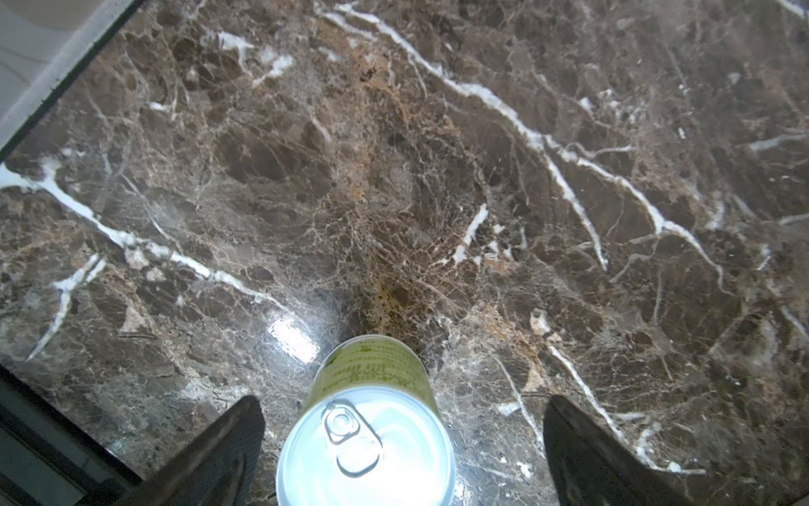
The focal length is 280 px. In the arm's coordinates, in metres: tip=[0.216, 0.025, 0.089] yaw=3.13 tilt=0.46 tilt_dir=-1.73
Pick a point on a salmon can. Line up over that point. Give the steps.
Salmon can: pixel (366, 450)
Where the gripper would land: (392, 376)
Offset right in the image ≈ -0.011 m
Offset up in the image ≈ -0.026 m
Image right, in the arm's axes = (cos(yaw), sin(yaw)) = (cos(3.13), sin(3.13)) = (-1.000, 0.012)
Image up, in the arm's axes = (-sin(yaw), cos(yaw)) = (-0.012, -1.000)
Move = offset right × image right + offset up × image up = -0.011 × (-1.000, 0.012) + (-0.026) × (-0.012, -1.000) = (0.011, 0.026) m
Goal = tip + move = (0.216, 0.025) + (0.011, 0.026) = (0.227, 0.051) m
Distance to move = √(0.011² + 0.026²) = 0.028 m
Lined up before moving (within 0.02 m)? 0.028 ≥ 0.02, so no
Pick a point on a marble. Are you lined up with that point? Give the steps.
Marble: pixel (510, 183)
Where the gripper would land: (392, 376)
Offset right in the image ≈ 0.078 m
Offset up in the image ≈ 0.091 m
Image right, in the arm's axes = (cos(yaw), sin(yaw)) = (cos(3.13), sin(3.13)) = (-1.000, 0.012)
Image up, in the arm's axes = (-sin(yaw), cos(yaw)) = (-0.012, -1.000)
Move = offset right × image right + offset up × image up = 0.078 × (-1.000, 0.012) + 0.091 × (-0.012, -1.000) = (-0.079, -0.090) m
Goal = tip + move = (0.216, 0.025) + (-0.079, -0.090) = (0.137, -0.065) m
Distance to move = √((-0.079)² + (-0.090)²) = 0.120 m
Lined up (within 0.02 m)? 0.120 ≥ 0.02, so no
